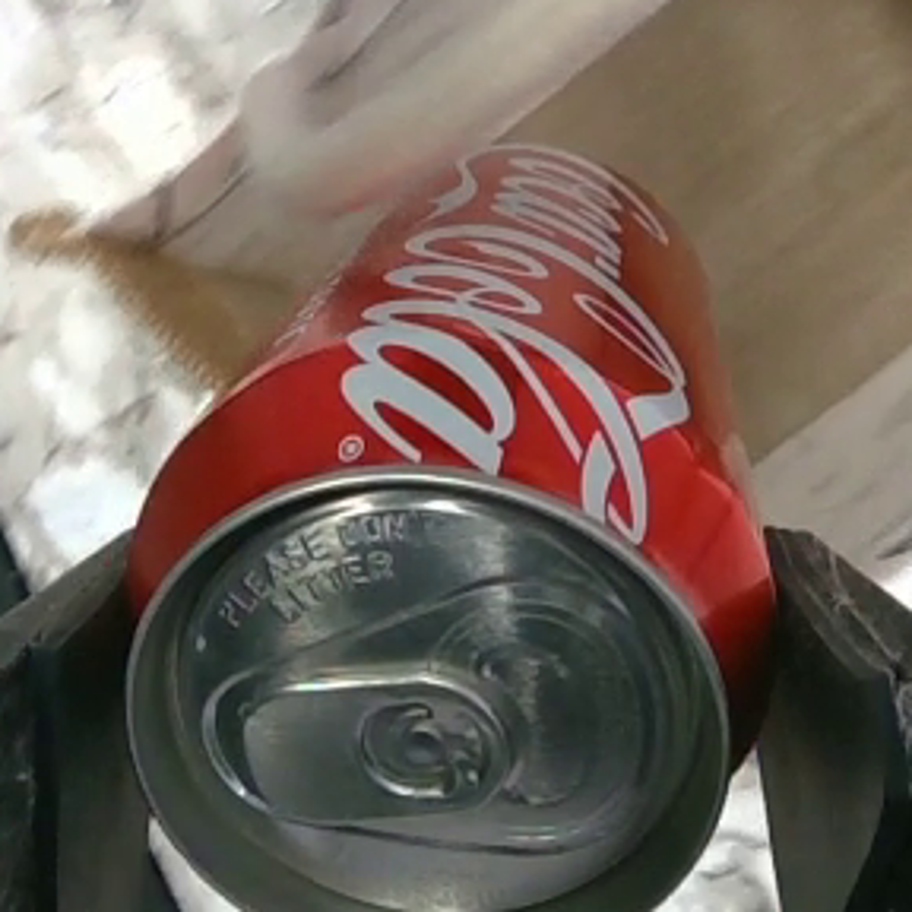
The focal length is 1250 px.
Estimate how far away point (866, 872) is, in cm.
9.6
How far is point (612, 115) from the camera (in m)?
0.35
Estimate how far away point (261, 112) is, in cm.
20.3
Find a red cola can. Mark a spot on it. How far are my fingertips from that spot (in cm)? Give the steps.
Where the fingertips would meet: pixel (465, 548), depth ≈ 14.9 cm
Red cola can: pixel (448, 565), depth ≈ 10.4 cm
Forward = object depth − fingertip depth = 10.4 − 14.9 = -4.5 cm
Right of the fingertips ≈ 0.1 cm
Down from the fingertips ≈ -0.4 cm
Distance = √(forward² + right² + down²) = √((-4.5)² + 0.1² + (-0.4)²) = 4.5 cm
